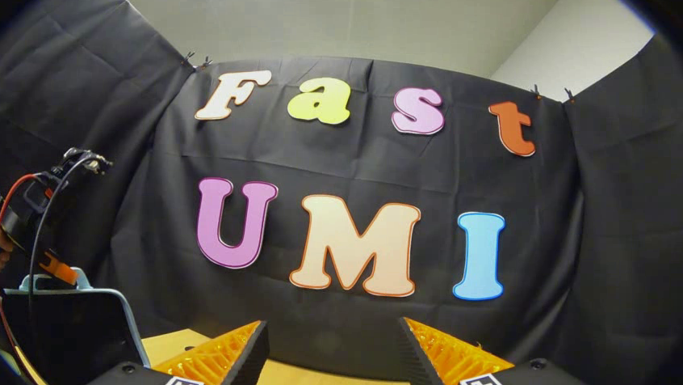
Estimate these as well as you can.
The depth of the spot at pixel <223, 163> is 84.7 centimetres.
The vector from the spot at pixel <362, 175> to the spot at pixel <299, 14> has a length of 209.2 centimetres.
The real-world distance between the spot at pixel <278, 235> and the spot at pixel <286, 80> is approximately 75.2 centimetres.
A string stretched from the spot at pixel <314, 357> to the spot at pixel <274, 277> would measure 31.6 centimetres.
The spot at pixel <314, 357> sits 63.6 centimetres from the camera.
The spot at pixel <286, 80> lies at roughly 101.5 centimetres from the camera.
Relative to the camera, the spot at pixel <299, 14> sits at a depth of 181.8 centimetres.
The distance between the lens and the spot at pixel <274, 277> is 71.1 centimetres.
